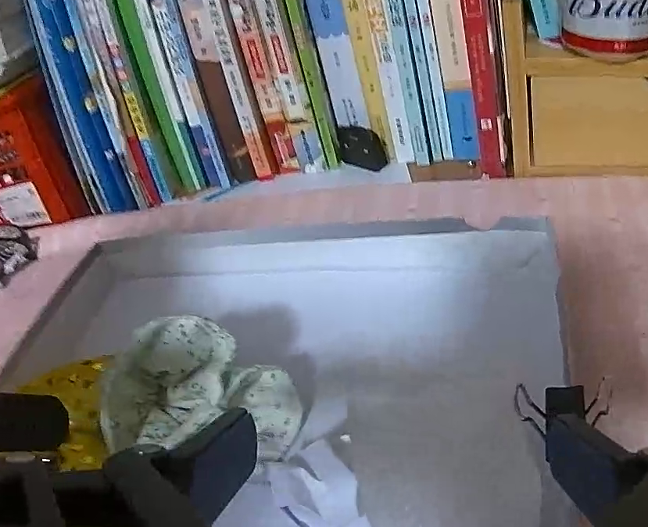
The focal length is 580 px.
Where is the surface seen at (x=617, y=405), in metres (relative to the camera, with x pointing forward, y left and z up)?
(0.233, -0.131, -0.064)

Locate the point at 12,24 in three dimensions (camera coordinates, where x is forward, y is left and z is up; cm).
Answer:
(39.6, 25.9, 19.1)

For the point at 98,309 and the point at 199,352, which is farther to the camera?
the point at 98,309

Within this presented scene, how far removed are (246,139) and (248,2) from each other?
11.3cm

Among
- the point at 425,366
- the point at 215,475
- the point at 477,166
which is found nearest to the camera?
the point at 215,475

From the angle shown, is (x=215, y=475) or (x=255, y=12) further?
(x=255, y=12)

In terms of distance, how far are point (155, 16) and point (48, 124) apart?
137 millimetres

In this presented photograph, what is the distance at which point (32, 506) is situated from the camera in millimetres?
72

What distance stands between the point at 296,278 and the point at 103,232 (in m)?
0.21

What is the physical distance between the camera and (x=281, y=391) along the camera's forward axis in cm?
25.8

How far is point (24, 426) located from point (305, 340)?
171 millimetres

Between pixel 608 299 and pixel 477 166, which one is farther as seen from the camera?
pixel 477 166

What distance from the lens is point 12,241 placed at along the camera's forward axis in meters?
0.47

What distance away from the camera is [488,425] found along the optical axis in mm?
239

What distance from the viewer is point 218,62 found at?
1.422 feet

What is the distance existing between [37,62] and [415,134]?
1.067 feet

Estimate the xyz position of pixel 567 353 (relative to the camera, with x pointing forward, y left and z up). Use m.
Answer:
(0.224, -0.100, -0.037)

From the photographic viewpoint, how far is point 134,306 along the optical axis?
37.7 centimetres

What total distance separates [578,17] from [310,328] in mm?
247

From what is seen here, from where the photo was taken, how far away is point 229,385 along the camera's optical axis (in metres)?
0.25

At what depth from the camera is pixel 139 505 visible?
0.249 ft

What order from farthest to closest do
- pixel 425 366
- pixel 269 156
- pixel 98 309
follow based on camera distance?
pixel 269 156, pixel 98 309, pixel 425 366

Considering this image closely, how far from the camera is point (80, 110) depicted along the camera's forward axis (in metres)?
0.46
